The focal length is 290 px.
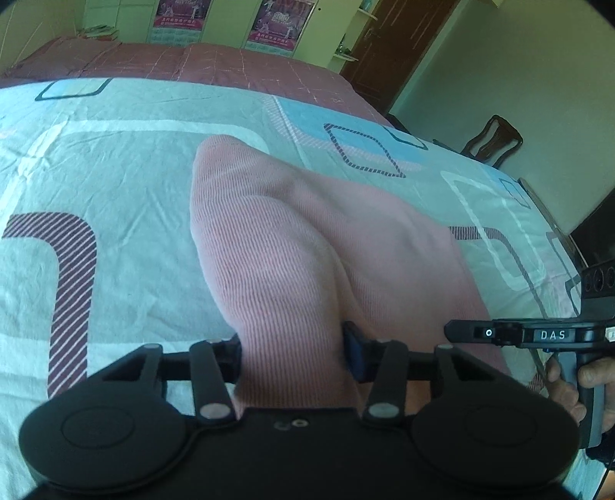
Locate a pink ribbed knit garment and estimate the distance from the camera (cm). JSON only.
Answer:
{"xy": [307, 230], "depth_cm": 15.2}

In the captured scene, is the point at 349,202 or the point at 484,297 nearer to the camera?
the point at 349,202

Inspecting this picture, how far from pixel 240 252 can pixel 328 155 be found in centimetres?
23.3

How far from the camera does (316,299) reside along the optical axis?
4.86 inches

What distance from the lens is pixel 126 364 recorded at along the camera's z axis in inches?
3.08

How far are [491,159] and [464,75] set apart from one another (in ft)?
3.400

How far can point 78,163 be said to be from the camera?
180 millimetres

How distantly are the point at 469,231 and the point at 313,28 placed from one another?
226.7 centimetres

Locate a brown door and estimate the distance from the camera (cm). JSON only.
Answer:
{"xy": [388, 46], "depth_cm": 230.7}

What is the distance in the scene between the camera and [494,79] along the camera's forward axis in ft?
5.877

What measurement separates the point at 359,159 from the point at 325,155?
2.31 inches

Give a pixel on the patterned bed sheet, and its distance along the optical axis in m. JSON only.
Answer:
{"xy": [115, 173], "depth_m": 0.191}

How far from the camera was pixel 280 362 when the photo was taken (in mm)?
107

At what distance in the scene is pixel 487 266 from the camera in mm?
331

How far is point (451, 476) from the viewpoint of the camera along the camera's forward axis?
3.5cm

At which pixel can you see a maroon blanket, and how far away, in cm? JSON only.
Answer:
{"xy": [230, 65], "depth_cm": 104.9}

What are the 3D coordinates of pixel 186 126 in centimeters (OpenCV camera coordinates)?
(-12.0, -14.2, 26.0)

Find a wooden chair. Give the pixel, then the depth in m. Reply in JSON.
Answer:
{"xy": [496, 140], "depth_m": 1.868}

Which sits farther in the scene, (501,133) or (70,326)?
(501,133)

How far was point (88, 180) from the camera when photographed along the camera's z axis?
0.576 feet

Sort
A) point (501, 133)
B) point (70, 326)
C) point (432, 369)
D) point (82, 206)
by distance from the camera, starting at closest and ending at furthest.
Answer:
point (432, 369) < point (70, 326) < point (82, 206) < point (501, 133)

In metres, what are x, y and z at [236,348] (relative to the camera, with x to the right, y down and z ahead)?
(-0.026, 0.034, 0.108)
